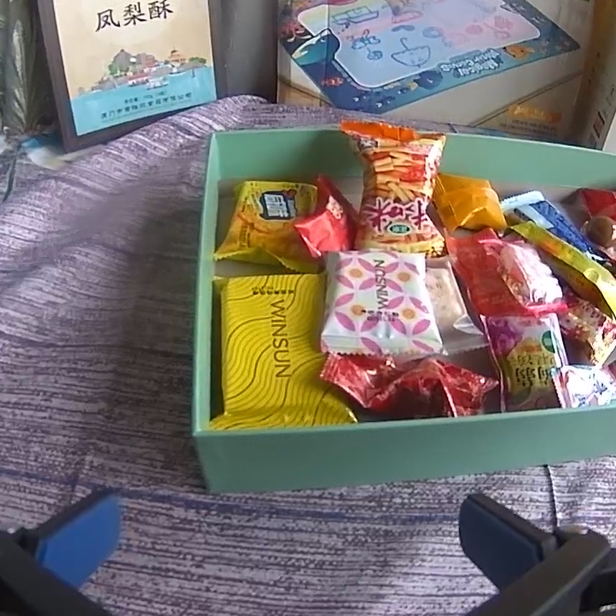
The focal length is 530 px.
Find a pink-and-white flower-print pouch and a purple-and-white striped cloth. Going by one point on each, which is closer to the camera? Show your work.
Pink-and-white flower-print pouch: at (382, 306), depth ≈ 27.3 cm
Purple-and-white striped cloth: at (52, 338), depth ≈ 30.3 cm
Comparison: 27.3 < 30.3
Answer: pink-and-white flower-print pouch
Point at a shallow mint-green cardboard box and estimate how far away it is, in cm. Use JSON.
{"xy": [497, 442], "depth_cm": 22.5}
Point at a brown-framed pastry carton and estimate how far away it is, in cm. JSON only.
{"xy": [131, 23], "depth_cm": 38.6}
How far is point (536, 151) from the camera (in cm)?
35.9
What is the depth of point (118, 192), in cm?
39.0
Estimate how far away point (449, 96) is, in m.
0.46
